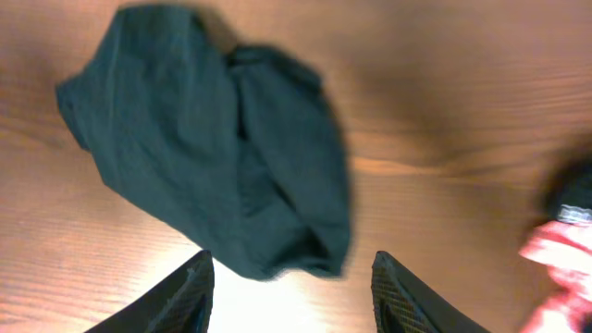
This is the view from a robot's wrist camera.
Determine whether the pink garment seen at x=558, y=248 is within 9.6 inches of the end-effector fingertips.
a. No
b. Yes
a.
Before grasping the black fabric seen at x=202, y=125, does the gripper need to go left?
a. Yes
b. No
a.
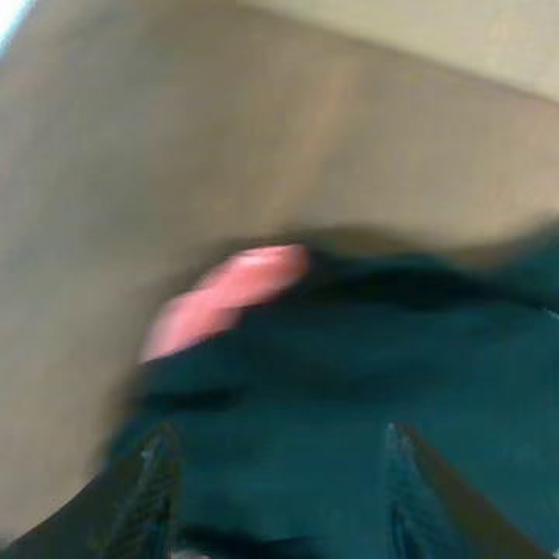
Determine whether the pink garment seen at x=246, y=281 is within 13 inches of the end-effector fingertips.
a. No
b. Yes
b.
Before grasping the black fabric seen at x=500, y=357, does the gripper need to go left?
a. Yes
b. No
b.
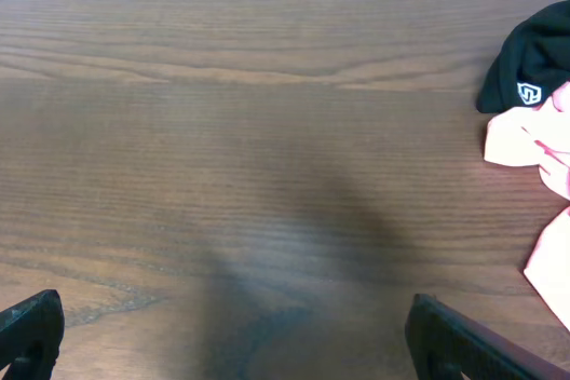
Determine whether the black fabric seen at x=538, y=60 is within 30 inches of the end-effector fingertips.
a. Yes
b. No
a.
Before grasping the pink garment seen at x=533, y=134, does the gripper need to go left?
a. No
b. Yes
a.
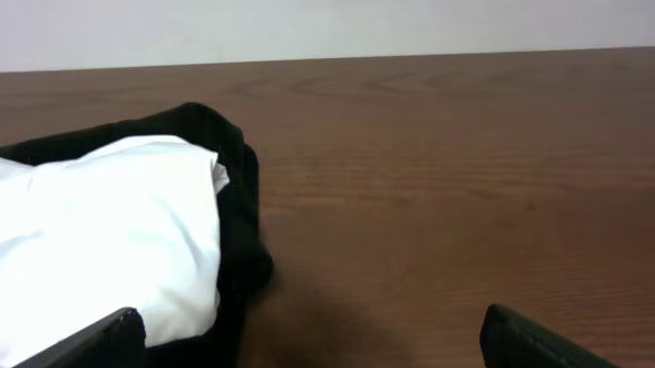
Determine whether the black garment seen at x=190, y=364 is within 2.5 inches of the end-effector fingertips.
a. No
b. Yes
a.
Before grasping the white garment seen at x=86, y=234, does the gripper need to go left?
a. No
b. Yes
b.
